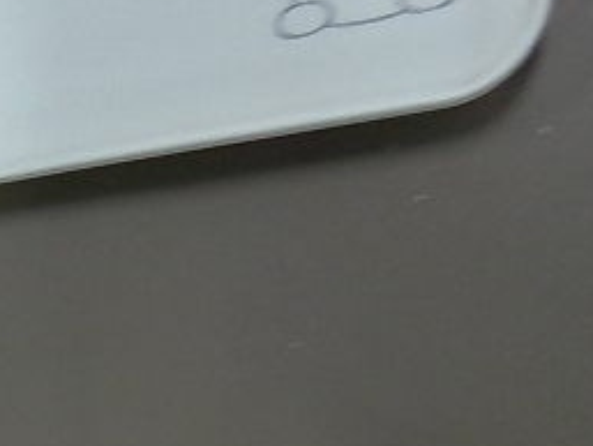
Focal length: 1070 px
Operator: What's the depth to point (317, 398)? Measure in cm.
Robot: Estimated at 33.6 cm.
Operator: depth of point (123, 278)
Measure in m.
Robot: That's 0.365 m.
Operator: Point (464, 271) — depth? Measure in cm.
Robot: The depth is 33.2 cm.
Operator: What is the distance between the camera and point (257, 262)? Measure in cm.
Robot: About 35.2 cm from the camera.
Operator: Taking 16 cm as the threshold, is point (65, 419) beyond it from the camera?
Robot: Yes
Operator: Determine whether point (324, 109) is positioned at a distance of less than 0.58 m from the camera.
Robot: Yes
